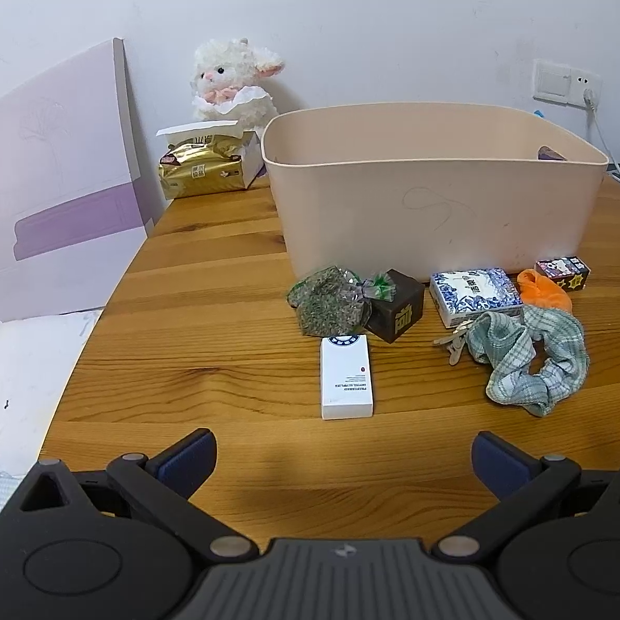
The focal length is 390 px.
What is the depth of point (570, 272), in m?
0.289
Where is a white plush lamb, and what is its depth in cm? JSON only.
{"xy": [230, 69], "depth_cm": 46.9}
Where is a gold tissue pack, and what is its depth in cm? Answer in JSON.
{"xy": [210, 156], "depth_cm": 47.4}
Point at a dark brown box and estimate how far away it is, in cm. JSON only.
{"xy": [389, 318], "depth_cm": 25.9}
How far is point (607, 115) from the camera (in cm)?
60.6
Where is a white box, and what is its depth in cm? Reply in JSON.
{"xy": [346, 370], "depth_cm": 24.3}
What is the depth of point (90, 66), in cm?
44.8
